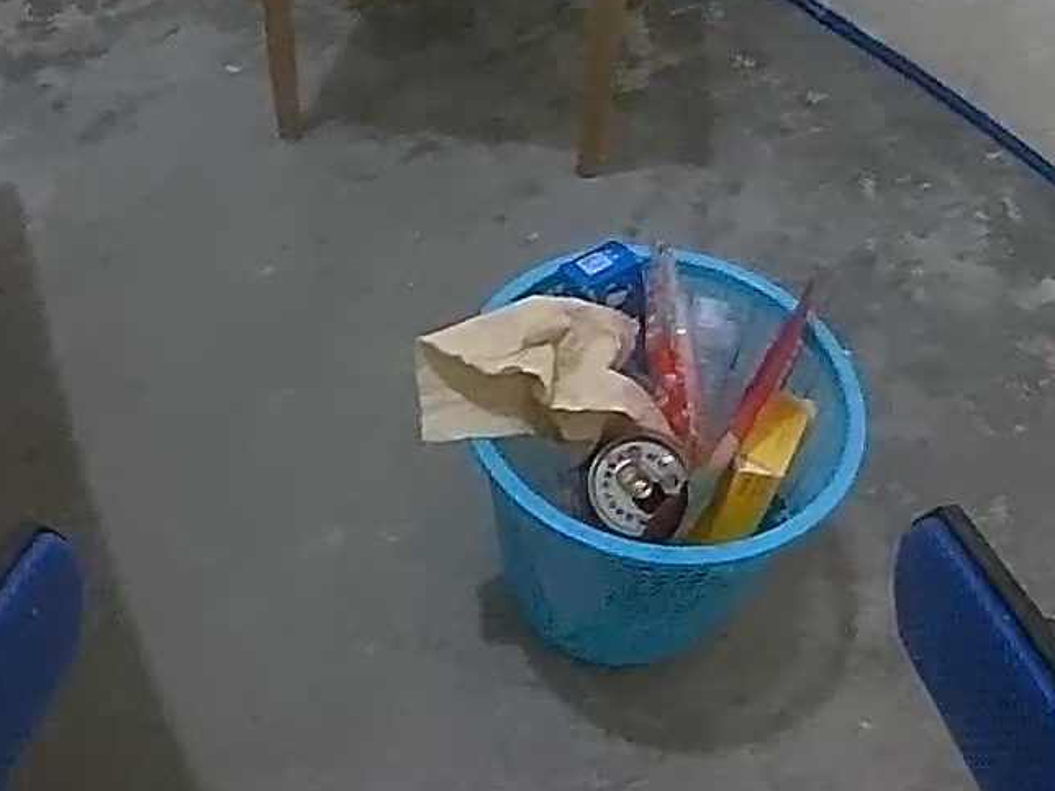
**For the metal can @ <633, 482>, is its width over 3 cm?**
yes

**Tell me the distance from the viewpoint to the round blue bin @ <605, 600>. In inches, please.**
approximately 23.2 in

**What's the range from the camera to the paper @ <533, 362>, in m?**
approximately 0.565 m

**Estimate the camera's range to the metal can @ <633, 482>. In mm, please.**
approximately 549 mm

